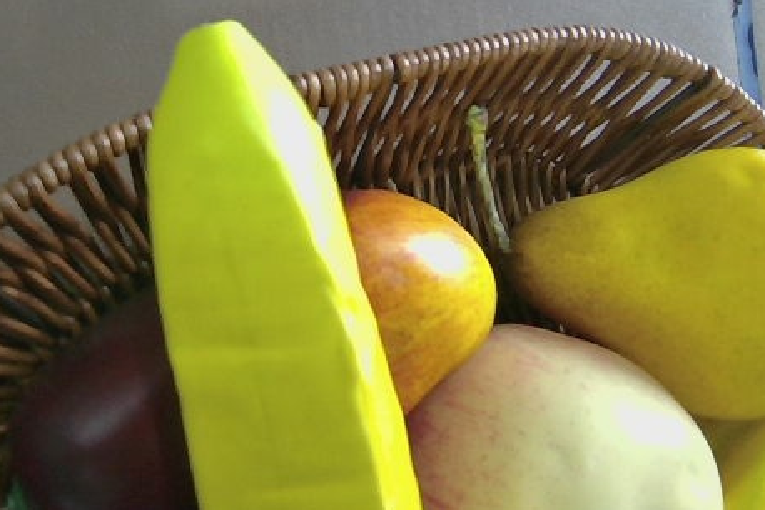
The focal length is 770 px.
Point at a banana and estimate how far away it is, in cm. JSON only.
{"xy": [291, 410], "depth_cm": 12.4}
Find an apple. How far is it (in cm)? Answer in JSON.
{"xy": [547, 428], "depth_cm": 17.7}
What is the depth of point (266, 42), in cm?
22.5
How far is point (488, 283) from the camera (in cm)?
19.3
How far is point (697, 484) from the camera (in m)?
0.184
